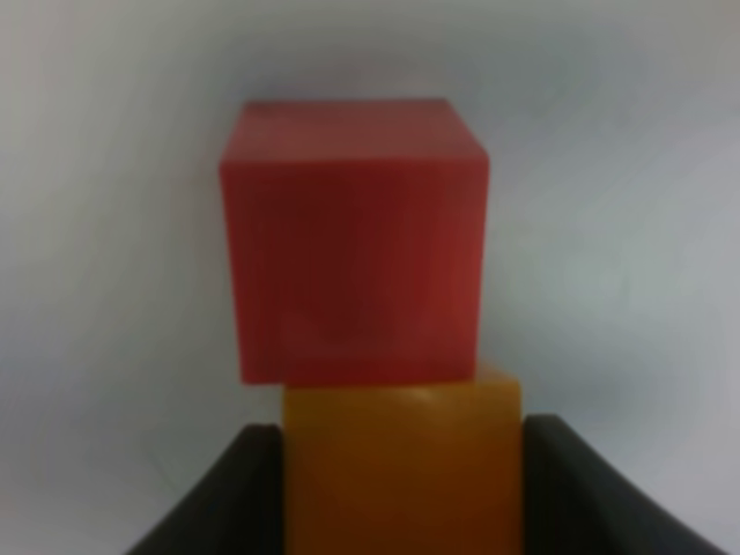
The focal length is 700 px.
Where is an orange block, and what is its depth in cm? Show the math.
Position in the image: (402, 464)
Edges: (284, 464), (520, 461)
Span in pixels = sqrt((520 - 284)^2 + (464 - 461)^2) = 236 px
Physical span: about 3.9 cm
Depth = focal length * physical span / span in pixels = 700 * 3.9 / 236 = 11.6 cm
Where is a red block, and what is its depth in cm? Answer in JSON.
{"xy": [354, 238], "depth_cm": 10.6}
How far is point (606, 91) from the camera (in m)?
0.14
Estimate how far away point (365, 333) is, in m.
0.11
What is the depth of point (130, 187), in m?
0.14
